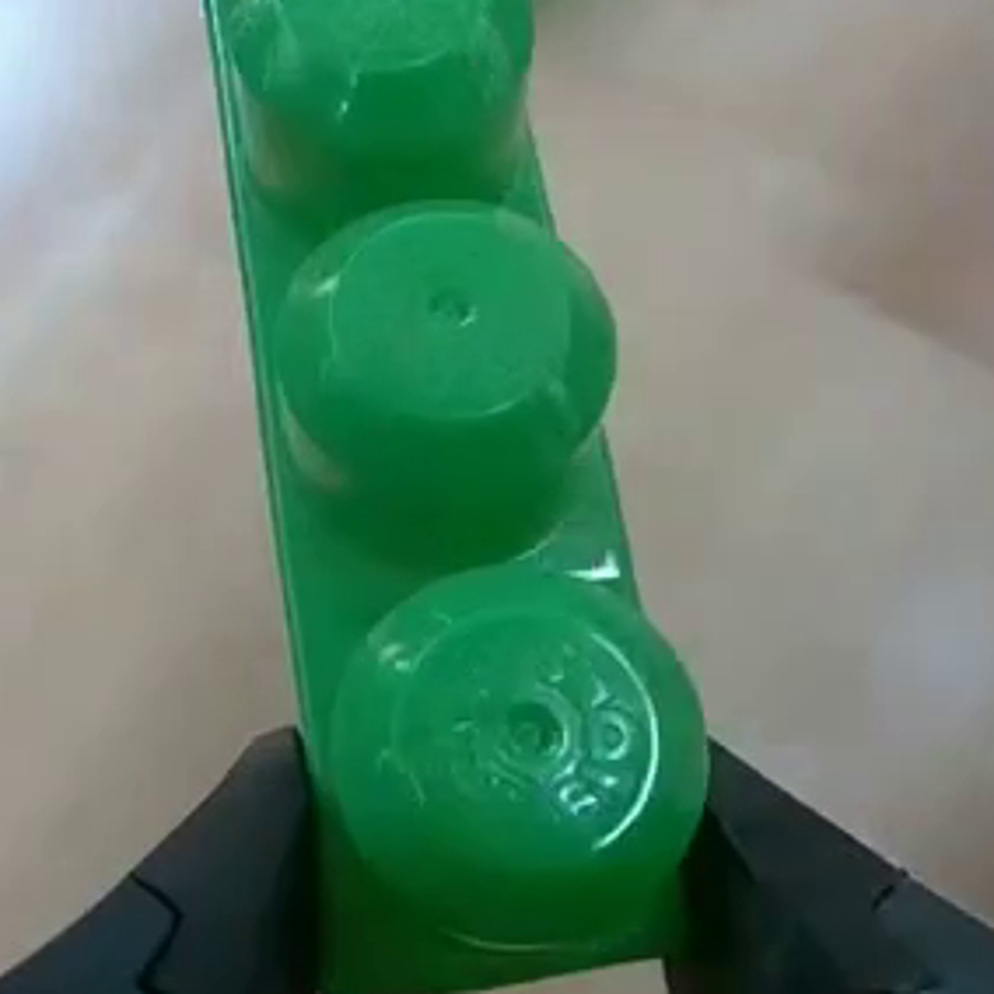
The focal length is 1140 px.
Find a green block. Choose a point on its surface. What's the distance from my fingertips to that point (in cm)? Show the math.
Where the fingertips would meet: at (480, 800), depth ≈ 11.0 cm
Green block: at (495, 694), depth ≈ 7.9 cm
Forward = object depth − fingertip depth = 7.9 − 11.0 = -3.1 cm
Right of the fingertips ≈ -0.2 cm
Down from the fingertips ≈ -1.3 cm
Straight-line distance = √(forward² + right² + down²) = √((-3.1)² + (-0.2)² + (-1.3)²) = 3.4 cm
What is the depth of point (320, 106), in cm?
9.8
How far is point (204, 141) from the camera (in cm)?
25.0
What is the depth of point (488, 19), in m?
0.097
